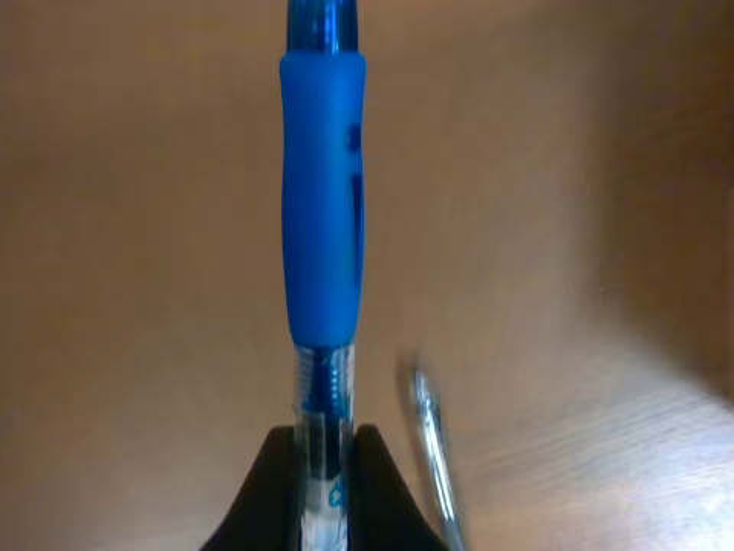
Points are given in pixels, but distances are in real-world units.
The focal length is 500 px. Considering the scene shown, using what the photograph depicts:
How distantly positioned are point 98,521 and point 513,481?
25.0cm

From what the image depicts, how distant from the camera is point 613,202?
0.29m

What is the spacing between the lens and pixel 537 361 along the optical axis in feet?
0.97

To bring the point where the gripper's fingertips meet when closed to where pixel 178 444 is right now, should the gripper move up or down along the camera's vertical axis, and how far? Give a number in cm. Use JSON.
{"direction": "down", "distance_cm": 6.7}

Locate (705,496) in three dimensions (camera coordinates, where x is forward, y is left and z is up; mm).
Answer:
(302, -198, -130)

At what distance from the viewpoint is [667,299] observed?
29.8cm

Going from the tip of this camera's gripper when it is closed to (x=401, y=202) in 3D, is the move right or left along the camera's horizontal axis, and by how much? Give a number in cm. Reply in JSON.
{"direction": "right", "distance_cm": 2.7}

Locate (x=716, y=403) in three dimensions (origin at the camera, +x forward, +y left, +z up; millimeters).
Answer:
(301, -203, -74)

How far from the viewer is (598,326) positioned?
0.30 m

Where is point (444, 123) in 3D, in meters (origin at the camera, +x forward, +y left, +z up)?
(0.290, -0.044, 0.088)

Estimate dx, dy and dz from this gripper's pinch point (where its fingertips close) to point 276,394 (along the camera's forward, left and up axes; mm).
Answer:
(195, 46, -36)

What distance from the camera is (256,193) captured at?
0.940 feet

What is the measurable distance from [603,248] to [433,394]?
129mm

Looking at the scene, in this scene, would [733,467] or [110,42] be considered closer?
[110,42]

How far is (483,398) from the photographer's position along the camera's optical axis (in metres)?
0.29

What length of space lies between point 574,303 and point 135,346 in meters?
0.26

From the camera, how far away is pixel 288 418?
29.1 cm

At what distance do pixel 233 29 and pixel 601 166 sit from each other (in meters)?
0.23

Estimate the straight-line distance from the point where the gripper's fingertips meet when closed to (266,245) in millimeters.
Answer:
206

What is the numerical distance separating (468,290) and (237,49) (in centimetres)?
19.4

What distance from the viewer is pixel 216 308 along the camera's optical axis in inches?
11.31

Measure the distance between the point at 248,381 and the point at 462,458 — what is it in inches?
5.27

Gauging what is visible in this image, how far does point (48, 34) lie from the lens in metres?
0.28
